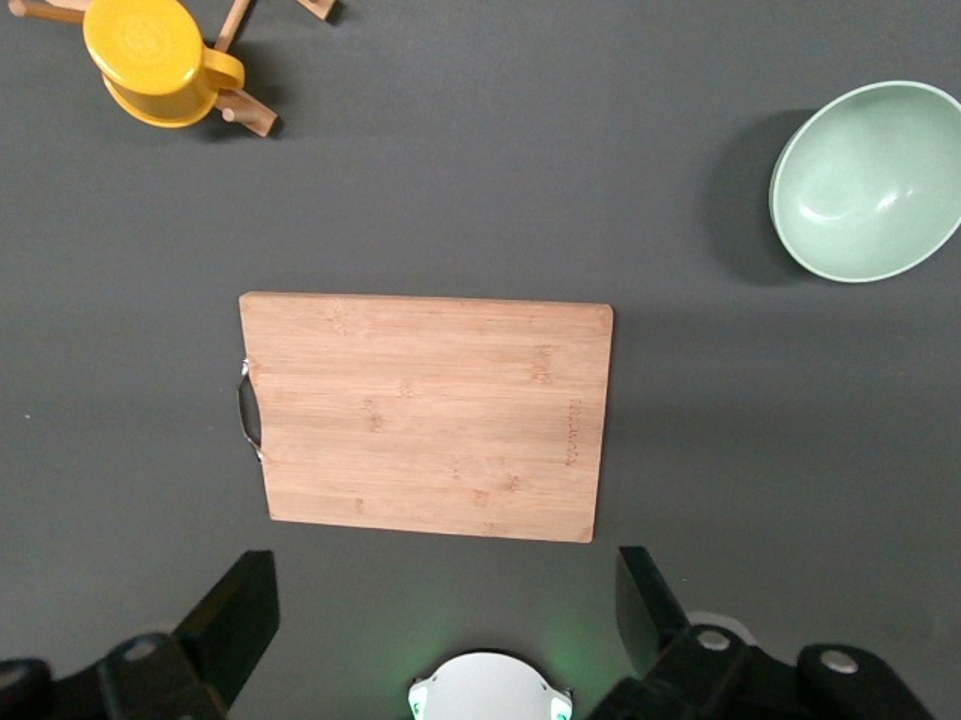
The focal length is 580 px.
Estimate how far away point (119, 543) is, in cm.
64.4
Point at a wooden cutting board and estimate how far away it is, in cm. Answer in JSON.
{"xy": [418, 413], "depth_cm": 54.0}
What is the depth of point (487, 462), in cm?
55.2
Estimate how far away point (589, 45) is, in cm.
43.6
